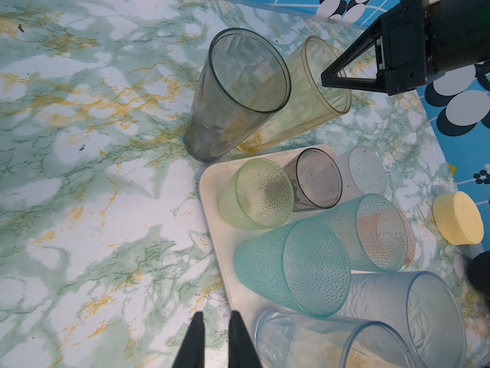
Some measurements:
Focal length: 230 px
Where does the tray seen at 214,220 sit laterally compared with the fingertips, in cm? Use signs: + is left.
-0.2
